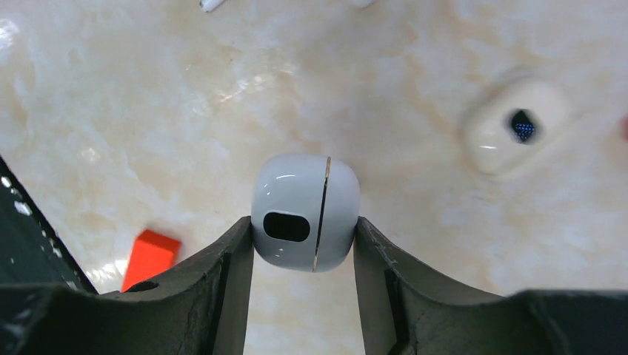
[request] The spot at 283,66 is how far from the spot at 169,225? Measure in inches.
[reply] 4.9 inches
[request] In this image, which is closer: the spot at 284,219 or the spot at 171,292?
[reply] the spot at 171,292
[request] Depth reading at the spot at 173,126? Measure in inches.
[reply] 7.3 inches
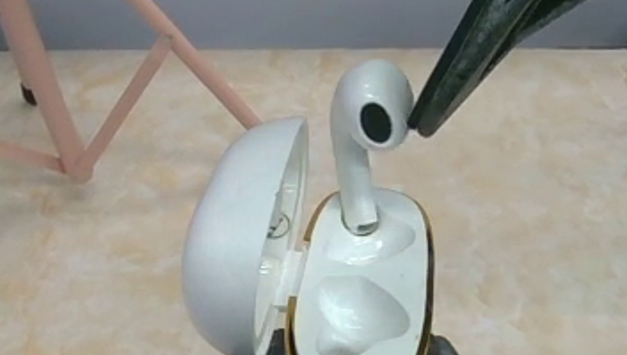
[request] The spot at 388,295 is how far from the spot at 494,80? Measure in inches.
[reply] 24.9 inches
[request] In this image, which is closer: the spot at 542,316 or the spot at 208,157?
[reply] the spot at 542,316
[request] Depth reading at the spot at 9,20? Measure in inches.
[reply] 20.9 inches
